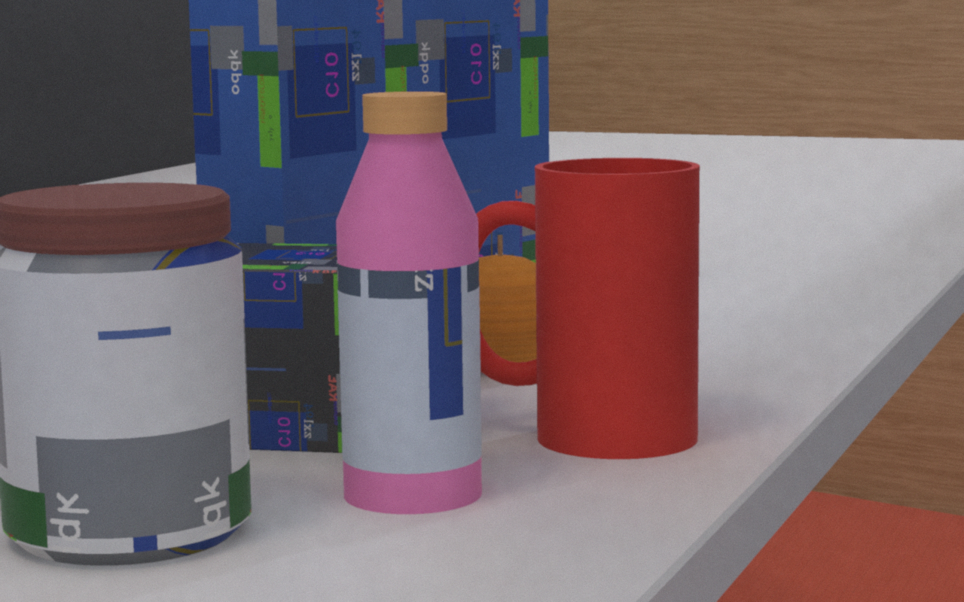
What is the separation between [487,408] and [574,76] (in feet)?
10.258

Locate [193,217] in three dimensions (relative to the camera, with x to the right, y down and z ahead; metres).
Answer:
(-0.094, -0.027, 0.595)

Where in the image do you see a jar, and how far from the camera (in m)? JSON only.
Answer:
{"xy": [121, 372], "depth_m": 0.586}

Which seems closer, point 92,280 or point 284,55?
point 92,280

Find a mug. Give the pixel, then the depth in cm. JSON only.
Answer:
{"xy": [611, 305], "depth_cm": 71.5}

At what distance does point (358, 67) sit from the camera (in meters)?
0.844

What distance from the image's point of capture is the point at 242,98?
81.9 cm

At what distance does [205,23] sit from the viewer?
32.53 inches

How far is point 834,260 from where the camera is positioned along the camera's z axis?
121.3cm

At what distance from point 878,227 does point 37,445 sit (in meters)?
0.893

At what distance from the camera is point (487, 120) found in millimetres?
924

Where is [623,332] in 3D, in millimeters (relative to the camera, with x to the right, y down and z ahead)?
(56, 12, 716)

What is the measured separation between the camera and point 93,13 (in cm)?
173.4

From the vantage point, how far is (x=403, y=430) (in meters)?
0.650

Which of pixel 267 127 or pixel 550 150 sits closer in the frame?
pixel 267 127

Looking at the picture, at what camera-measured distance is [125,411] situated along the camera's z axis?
58.8 centimetres

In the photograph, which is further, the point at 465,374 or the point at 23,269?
the point at 465,374

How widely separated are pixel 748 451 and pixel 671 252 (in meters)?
0.088

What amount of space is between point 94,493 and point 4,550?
0.168 feet
